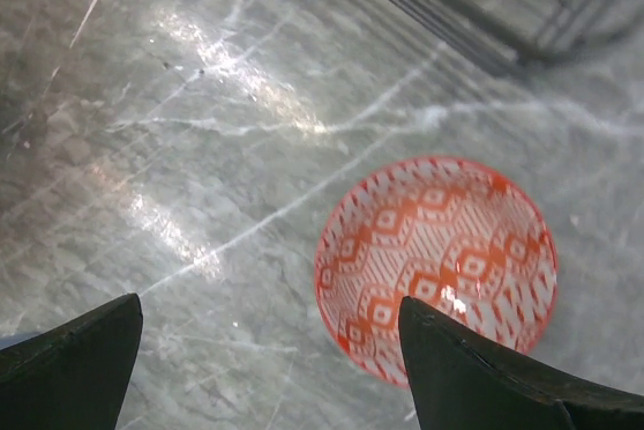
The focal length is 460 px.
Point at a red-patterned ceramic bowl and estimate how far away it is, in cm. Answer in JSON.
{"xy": [437, 230], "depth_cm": 26.6}
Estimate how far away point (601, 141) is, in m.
0.254
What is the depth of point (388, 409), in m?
0.294
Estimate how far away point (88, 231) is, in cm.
32.8
